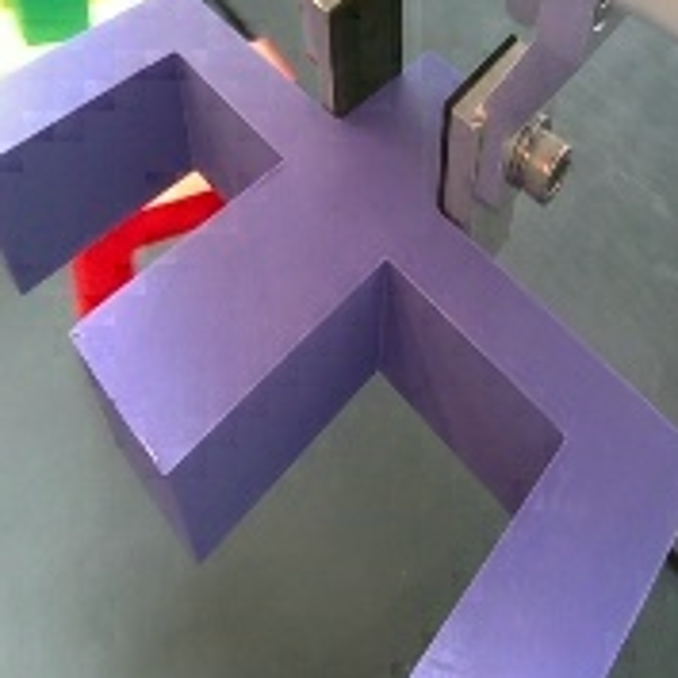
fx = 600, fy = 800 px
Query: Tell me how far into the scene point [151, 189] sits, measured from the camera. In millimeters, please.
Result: About 170 millimeters from the camera.
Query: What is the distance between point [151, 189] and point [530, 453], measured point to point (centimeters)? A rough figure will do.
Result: The distance is about 12 centimeters.
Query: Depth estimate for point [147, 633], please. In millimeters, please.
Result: Close to 226 millimeters.
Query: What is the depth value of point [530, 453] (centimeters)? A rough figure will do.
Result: 11 centimeters.
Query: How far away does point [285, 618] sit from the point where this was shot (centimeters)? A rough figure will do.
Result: Estimated at 24 centimeters.
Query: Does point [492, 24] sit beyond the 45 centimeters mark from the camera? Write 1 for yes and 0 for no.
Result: 0
